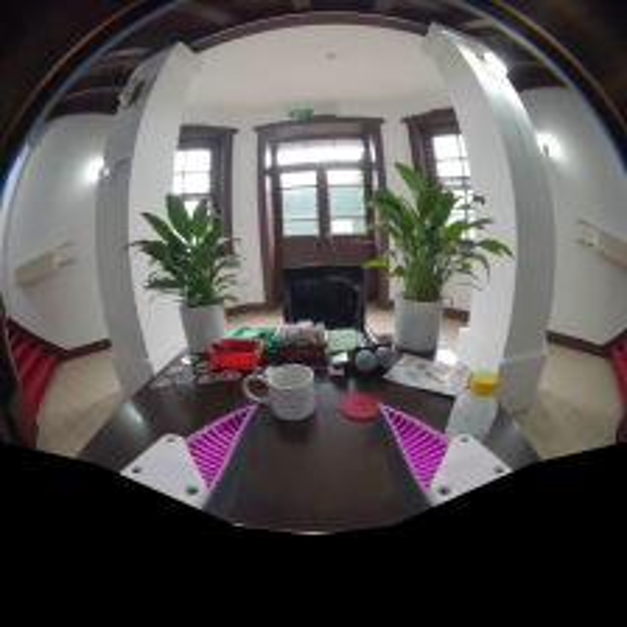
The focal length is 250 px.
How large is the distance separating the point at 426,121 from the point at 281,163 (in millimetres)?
2335

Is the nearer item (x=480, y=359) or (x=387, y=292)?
(x=480, y=359)

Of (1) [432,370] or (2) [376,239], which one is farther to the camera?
(2) [376,239]

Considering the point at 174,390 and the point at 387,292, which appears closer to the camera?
the point at 174,390

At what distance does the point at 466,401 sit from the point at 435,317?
1.483ft

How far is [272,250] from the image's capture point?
11.815 ft

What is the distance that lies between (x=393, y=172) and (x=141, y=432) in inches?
143.11

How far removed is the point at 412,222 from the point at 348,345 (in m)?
0.424

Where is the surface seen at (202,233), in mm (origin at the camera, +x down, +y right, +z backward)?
(-248, -350, -686)

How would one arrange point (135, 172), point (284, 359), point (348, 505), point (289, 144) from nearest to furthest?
point (348, 505)
point (284, 359)
point (135, 172)
point (289, 144)

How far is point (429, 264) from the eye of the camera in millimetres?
645

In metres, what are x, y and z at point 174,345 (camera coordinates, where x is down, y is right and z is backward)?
(0.235, -0.991, -1.531)

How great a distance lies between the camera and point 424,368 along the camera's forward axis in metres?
0.600

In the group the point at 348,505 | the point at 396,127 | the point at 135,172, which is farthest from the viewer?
the point at 396,127

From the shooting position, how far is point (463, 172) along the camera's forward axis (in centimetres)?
235.1

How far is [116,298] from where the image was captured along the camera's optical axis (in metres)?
1.150

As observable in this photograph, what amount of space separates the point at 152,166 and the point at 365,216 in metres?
3.092

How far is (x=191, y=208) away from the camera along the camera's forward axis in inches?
118.90

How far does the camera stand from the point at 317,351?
2.207 ft

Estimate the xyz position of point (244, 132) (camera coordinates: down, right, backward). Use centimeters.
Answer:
(-273.3, -105.7, -285.9)

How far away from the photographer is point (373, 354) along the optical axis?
1.982 feet

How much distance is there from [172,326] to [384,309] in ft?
9.422

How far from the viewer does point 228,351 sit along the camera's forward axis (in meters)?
0.644
